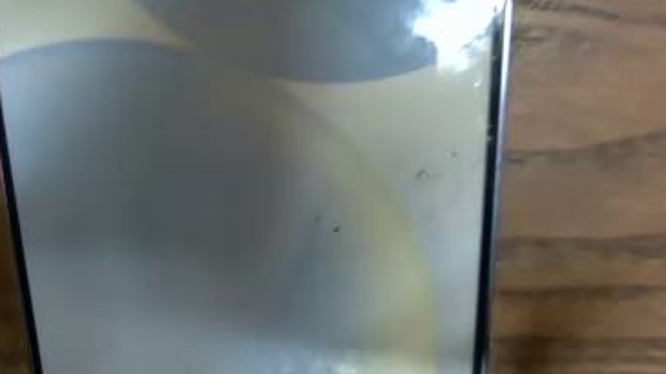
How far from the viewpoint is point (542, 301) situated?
0.347ft

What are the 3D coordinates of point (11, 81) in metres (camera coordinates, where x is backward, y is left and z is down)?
(-0.084, 0.048, -0.016)

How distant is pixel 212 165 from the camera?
0.09 metres

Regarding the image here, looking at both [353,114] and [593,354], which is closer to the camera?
[353,114]

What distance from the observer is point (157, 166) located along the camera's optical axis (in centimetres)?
8.9

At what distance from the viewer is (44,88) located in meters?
0.09

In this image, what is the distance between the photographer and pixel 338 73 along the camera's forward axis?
0.286ft

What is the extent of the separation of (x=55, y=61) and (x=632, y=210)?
9.4cm

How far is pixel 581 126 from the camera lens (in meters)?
0.10

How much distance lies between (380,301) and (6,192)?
62 millimetres

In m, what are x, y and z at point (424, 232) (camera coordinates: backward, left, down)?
(-0.092, -0.014, 0.007)

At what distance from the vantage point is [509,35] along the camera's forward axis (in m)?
0.10

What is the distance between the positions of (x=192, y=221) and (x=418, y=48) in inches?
1.67

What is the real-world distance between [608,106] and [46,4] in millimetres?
87

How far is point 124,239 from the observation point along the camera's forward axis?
0.298ft

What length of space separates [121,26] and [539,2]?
6.3cm

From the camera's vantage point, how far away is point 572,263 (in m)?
0.10

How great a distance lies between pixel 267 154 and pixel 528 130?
0.04 metres

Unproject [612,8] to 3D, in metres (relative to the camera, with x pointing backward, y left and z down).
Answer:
(-0.095, -0.042, -0.027)
